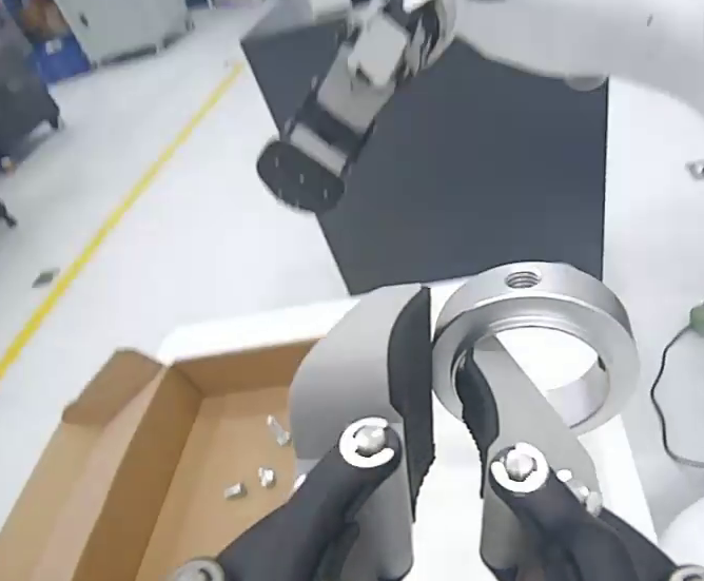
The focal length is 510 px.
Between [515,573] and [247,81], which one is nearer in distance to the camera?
[515,573]

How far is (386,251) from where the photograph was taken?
4.684 ft

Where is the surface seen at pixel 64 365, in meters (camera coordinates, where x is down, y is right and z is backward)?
(0.292, -1.099, -2.101)

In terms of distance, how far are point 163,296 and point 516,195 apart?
5.250 ft

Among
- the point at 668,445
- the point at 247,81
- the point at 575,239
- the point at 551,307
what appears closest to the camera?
the point at 551,307

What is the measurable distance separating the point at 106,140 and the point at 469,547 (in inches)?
171.58

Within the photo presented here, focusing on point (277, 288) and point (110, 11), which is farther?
point (110, 11)

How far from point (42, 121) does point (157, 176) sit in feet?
6.15

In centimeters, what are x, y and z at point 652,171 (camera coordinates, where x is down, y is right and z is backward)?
(-49.5, 121.0, -190.5)

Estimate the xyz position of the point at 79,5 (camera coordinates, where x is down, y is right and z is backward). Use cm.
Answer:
(-293.8, -280.4, -583.9)

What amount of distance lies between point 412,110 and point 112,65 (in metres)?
6.04

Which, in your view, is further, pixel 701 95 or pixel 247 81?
pixel 247 81

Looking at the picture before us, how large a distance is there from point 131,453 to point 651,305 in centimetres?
142.4

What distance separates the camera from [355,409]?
9.8 centimetres

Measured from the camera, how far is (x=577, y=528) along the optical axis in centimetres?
6.9

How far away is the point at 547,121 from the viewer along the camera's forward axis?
1.12m

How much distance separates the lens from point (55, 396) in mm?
1972

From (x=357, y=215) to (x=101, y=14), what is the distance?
19.213 ft

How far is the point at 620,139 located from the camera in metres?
2.14

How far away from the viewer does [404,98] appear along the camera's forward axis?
3.734 ft

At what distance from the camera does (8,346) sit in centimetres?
232.3

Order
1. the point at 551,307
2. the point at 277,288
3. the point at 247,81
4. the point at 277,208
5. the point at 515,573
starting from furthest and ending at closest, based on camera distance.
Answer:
the point at 247,81
the point at 277,208
the point at 277,288
the point at 551,307
the point at 515,573

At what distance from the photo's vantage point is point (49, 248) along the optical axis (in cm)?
296.6
